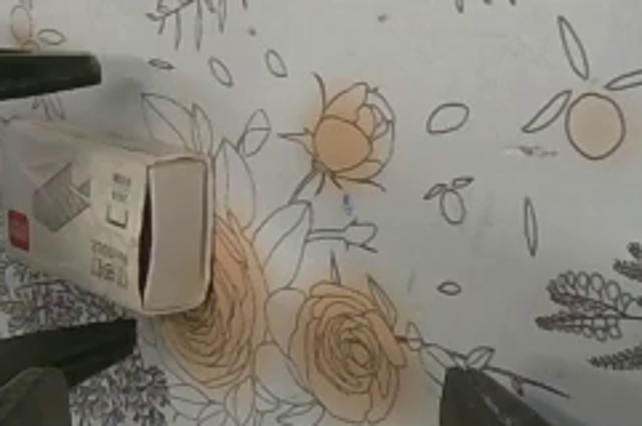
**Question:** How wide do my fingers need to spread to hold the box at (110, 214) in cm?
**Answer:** 3.2

